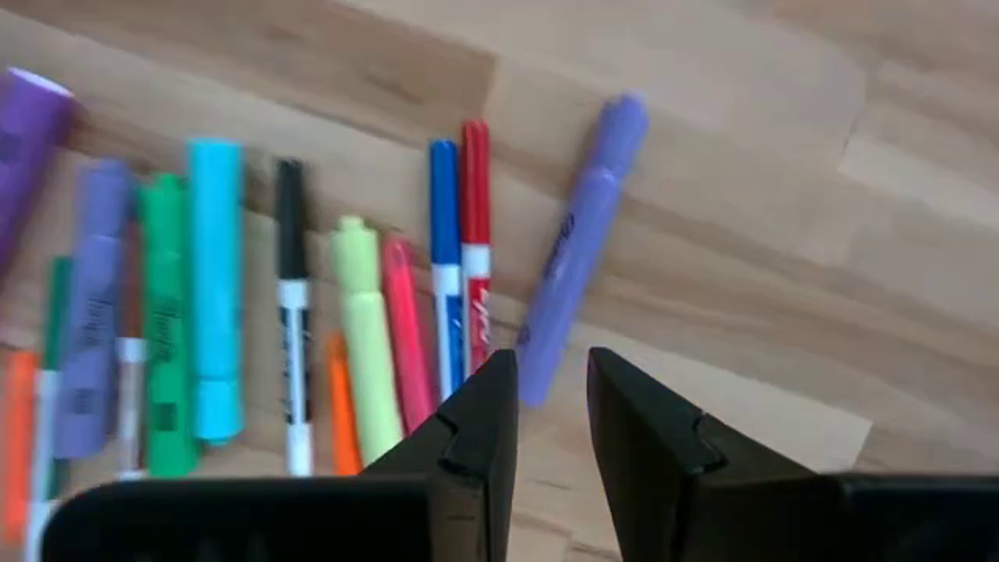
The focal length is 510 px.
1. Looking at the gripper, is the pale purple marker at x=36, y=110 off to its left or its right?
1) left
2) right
1) left
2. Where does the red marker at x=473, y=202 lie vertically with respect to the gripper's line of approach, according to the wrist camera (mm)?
up: 15 millimeters
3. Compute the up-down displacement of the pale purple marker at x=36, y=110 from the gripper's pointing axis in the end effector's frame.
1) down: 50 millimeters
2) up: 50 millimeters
2) up: 50 millimeters
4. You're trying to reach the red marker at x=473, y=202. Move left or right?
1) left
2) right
1) left
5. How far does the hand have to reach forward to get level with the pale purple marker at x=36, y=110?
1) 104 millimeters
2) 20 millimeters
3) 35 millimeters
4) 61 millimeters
1) 104 millimeters
